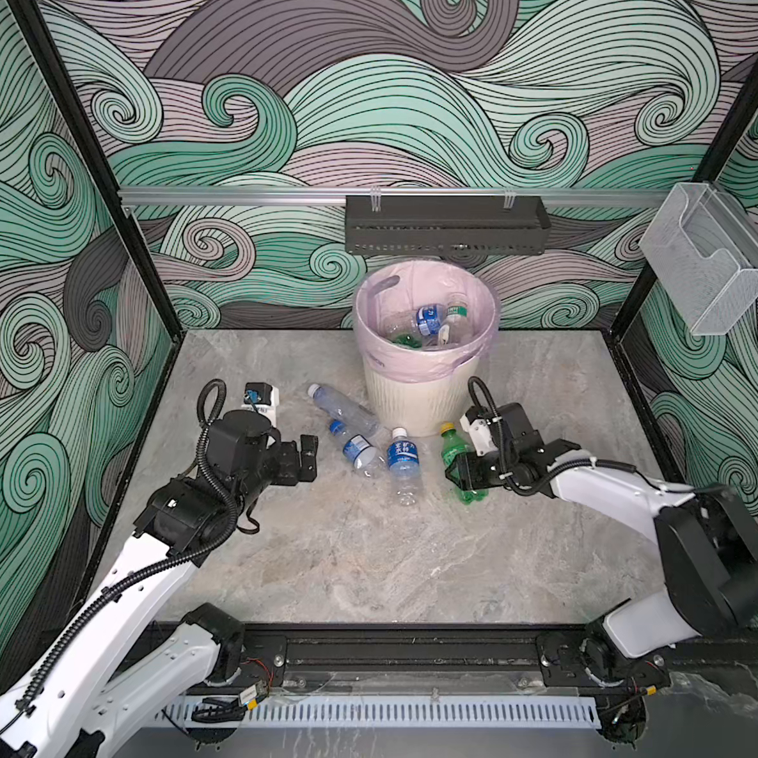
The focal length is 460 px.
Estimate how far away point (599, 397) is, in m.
1.10
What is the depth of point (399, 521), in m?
0.91
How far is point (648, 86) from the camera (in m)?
0.83
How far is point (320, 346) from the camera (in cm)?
120.6
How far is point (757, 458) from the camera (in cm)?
83.2
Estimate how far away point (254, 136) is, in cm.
89.2
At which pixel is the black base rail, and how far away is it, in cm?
(264, 655), 75.9 cm
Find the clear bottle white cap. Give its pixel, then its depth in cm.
(339, 407), 102.5 cm
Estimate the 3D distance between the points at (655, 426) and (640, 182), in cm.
55.8
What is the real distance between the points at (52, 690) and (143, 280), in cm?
90.8
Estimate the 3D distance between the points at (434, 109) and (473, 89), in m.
0.07
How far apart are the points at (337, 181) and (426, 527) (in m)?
0.72
